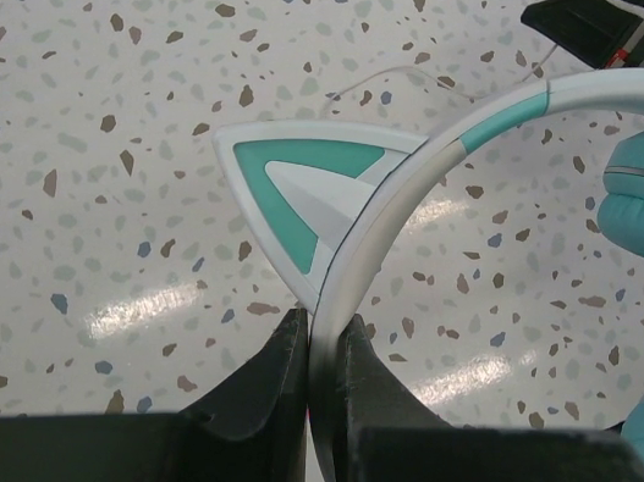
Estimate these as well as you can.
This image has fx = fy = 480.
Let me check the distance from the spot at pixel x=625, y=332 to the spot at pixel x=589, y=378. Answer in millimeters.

65 millimeters

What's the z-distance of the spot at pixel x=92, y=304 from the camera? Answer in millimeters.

460 millimeters

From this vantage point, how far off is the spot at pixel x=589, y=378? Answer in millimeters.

472 millimeters

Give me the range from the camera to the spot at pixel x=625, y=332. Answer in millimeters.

483 millimeters

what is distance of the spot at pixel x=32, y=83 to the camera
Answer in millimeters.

494 millimeters

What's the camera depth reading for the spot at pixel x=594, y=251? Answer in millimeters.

497 millimeters

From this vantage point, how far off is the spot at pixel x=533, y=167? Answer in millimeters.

510 millimeters

